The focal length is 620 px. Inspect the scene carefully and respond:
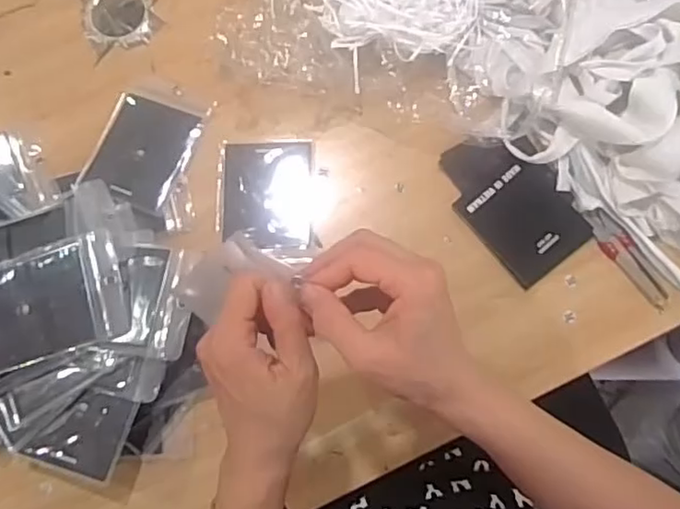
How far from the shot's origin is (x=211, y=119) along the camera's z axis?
586mm

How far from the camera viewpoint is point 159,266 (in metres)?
0.492

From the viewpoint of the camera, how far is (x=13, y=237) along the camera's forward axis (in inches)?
20.71

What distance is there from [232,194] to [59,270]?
6.30 inches

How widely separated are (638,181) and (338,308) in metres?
0.329

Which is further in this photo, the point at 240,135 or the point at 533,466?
the point at 240,135

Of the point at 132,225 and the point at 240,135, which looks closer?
the point at 132,225

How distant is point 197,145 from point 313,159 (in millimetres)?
110

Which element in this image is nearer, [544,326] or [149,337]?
[149,337]

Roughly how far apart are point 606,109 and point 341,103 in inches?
9.20

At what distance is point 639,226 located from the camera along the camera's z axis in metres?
0.540

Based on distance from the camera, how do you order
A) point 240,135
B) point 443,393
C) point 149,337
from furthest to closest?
point 240,135 > point 149,337 > point 443,393

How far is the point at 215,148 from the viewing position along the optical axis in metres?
0.579

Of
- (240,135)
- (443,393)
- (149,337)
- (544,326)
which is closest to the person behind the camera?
(443,393)

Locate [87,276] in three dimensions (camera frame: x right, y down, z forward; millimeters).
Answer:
(-201, 17, 493)

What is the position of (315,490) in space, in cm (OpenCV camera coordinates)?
(-2.0, 19.1, 50.4)

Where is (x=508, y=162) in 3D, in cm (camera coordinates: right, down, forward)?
(15.4, -8.4, 55.9)

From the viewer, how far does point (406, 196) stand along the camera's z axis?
0.559 metres

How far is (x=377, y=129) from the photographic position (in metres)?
0.572

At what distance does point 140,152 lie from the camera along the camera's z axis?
0.574 m

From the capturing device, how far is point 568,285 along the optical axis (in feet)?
1.760

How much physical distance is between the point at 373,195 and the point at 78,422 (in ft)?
1.018

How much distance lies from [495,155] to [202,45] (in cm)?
30.0
